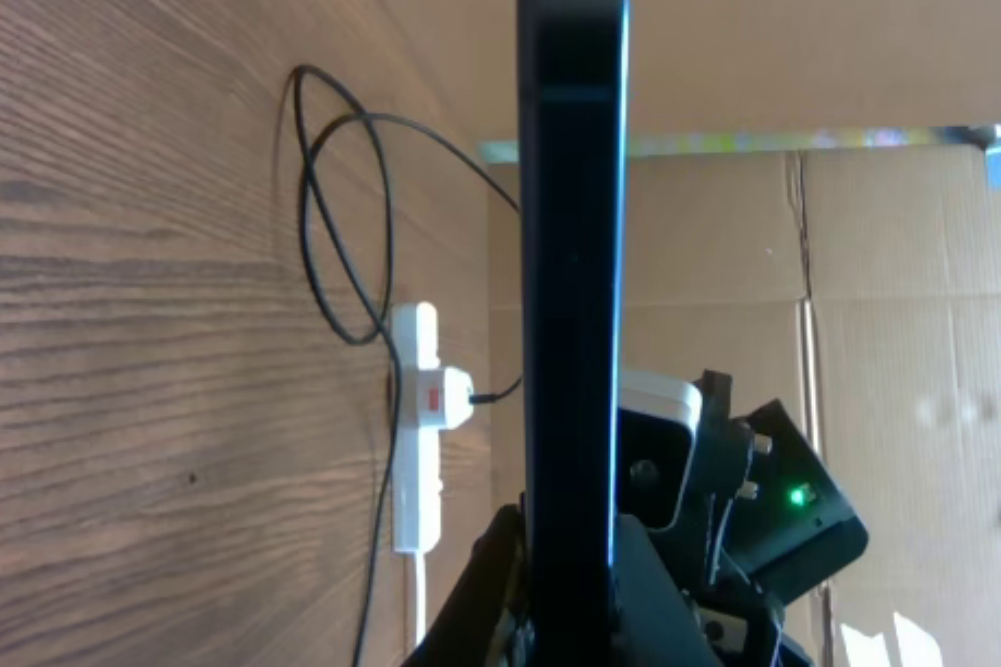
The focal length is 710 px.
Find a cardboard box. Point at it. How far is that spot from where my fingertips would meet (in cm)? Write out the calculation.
Where the fingertips would meet: pixel (572, 544), depth ≈ 9.5 cm
Cardboard box: pixel (879, 323), depth ≈ 95.7 cm
Forward = object depth − fingertip depth = 95.7 − 9.5 = 86.2 cm
Right of the fingertips ≈ 40.7 cm
Down from the fingertips ≈ 0.7 cm
Total distance = √(forward² + right² + down²) = √(86.2² + 40.7² + 0.7²) = 95.3 cm
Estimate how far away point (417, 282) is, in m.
0.664
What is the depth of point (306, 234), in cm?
43.9
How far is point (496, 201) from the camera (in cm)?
101.2
